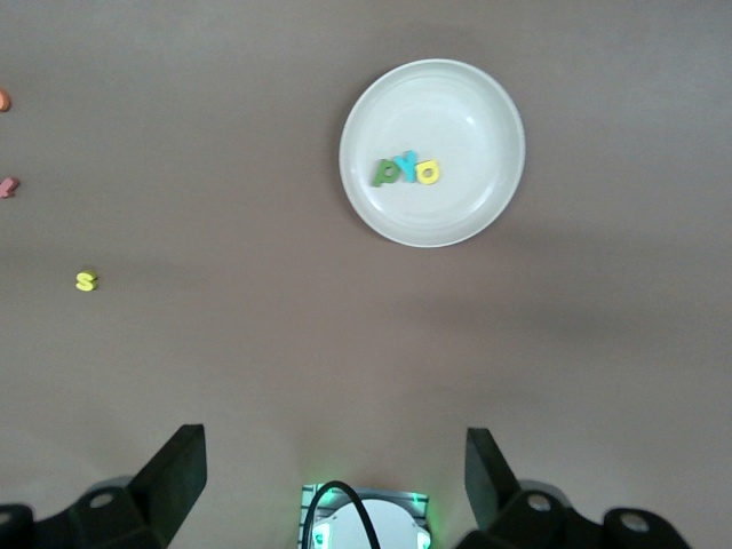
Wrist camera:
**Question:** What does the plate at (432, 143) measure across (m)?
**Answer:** 0.198 m

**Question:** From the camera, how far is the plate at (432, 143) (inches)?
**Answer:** 19.3 in

